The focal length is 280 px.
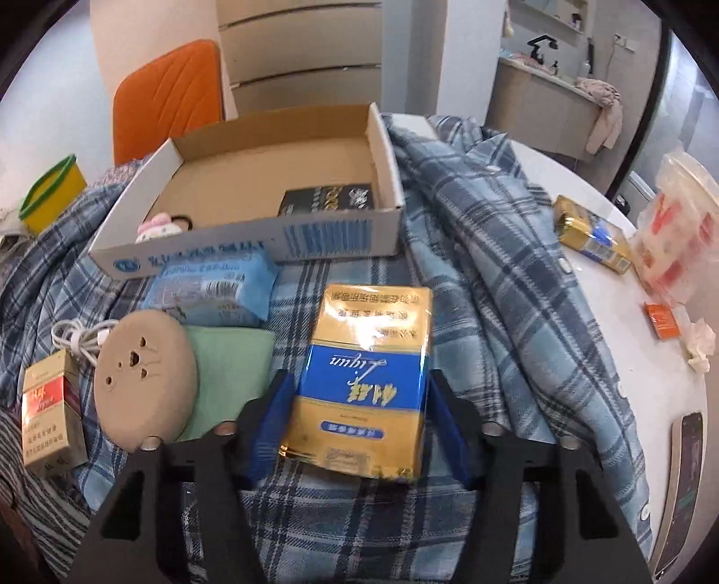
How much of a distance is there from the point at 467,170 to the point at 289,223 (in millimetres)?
143

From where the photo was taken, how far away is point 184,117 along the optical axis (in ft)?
1.10

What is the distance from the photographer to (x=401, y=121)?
31.9cm

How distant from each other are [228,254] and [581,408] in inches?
7.95

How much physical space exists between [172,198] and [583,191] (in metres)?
0.49

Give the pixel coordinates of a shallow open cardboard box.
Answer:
(252, 243)

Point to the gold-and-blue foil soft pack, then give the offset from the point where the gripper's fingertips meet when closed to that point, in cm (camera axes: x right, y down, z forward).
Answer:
(369, 382), offset (0.3, -0.5, -2.5)

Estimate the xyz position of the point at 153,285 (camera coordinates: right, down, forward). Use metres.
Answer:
(-0.131, -0.011, 0.141)

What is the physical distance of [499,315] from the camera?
135mm

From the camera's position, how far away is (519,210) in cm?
17.2

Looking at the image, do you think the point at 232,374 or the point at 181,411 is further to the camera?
the point at 232,374

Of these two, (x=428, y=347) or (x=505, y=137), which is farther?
(x=505, y=137)

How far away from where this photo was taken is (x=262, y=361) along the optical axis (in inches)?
5.00

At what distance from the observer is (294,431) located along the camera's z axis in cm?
9.7

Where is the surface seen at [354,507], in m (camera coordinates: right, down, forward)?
(-0.002, 0.089, 0.096)

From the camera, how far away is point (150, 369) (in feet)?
0.35

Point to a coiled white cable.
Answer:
(77, 337)

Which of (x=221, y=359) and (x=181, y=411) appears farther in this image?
(x=221, y=359)

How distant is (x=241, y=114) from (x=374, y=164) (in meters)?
0.88

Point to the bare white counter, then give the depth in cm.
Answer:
[584, 288], 16.4 cm

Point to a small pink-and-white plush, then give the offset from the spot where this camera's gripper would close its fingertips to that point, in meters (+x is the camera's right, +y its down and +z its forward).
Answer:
[160, 229], offset (-0.150, -0.091, 0.033)

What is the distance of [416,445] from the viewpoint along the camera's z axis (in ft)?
0.28

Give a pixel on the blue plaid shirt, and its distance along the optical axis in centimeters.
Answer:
(494, 252), 13.7 centimeters
